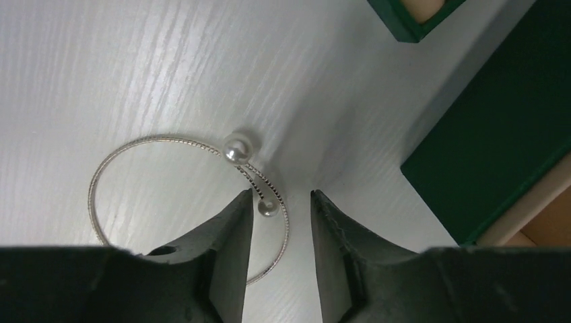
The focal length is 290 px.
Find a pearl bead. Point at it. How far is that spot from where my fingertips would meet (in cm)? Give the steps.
Where the fingertips would meet: at (280, 195), depth ≈ 15.0 cm
Pearl bead: at (238, 147), depth ≈ 14.3 cm
Ahead = object depth - fingertip depth = 14.3 - 15.0 = -0.7 cm
Right of the fingertips ≈ -2.1 cm
Down from the fingertips ≈ -2.4 cm
Distance = sqrt(ahead^2 + right^2 + down^2) = sqrt((-0.7)^2 + (-2.1)^2 + (-2.4)^2) = 3.3 cm
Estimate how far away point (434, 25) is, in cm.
10.0
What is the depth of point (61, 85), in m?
0.133
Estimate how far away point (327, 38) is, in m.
0.123
